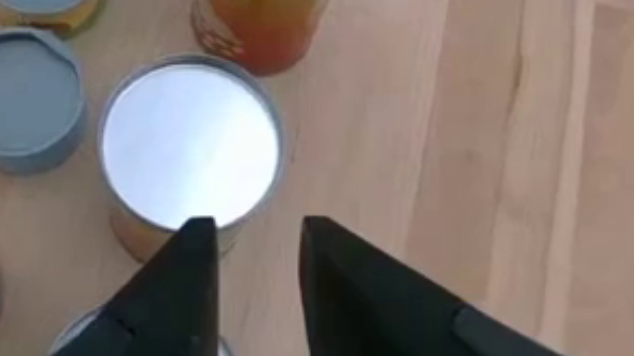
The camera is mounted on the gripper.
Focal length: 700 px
Input: How far off is the surface at (393,288) from whoever took this picture?
A. 5.4 cm
B. 8.3 cm
Output: B.
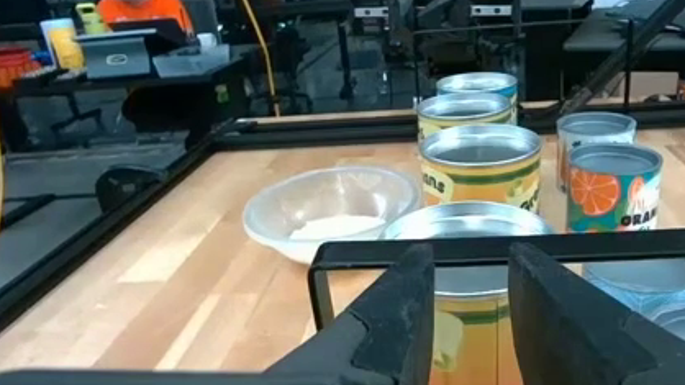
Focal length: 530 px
Input: How far off is the surface at (590,310) from whoever took this picture?
A. 7.1 cm
B. 10.2 cm
C. 14.7 cm
D. 5.0 cm
Output: A.
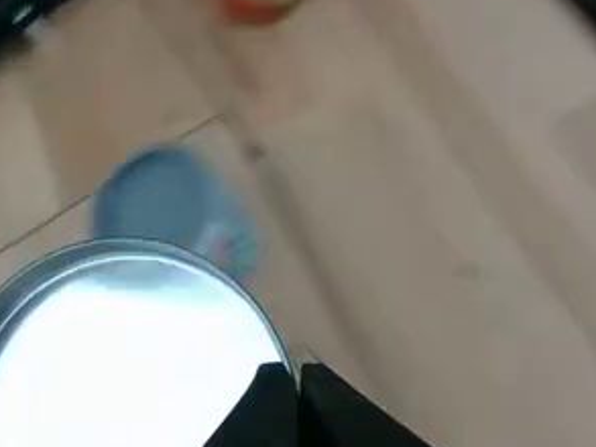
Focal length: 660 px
Input: How far off is the surface at (393,116) from whoever took this picture?
A. 39.6 cm
B. 24.2 cm
Output: A.
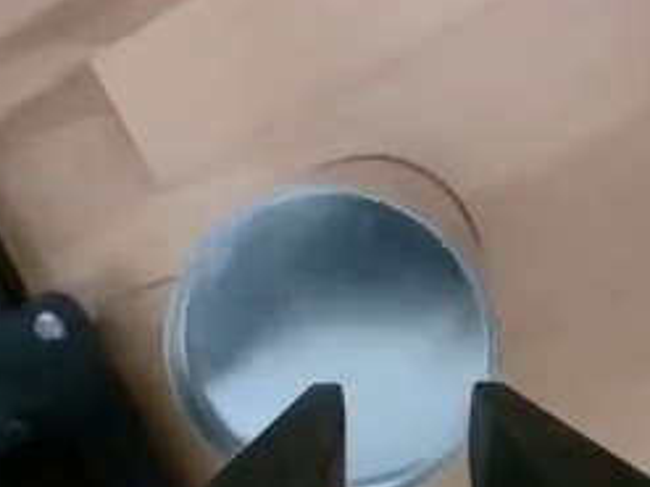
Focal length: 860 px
Input: How far off is the surface at (75,285) from whoever took this picture?
A. 19.9 cm
B. 28.4 cm
Output: B.
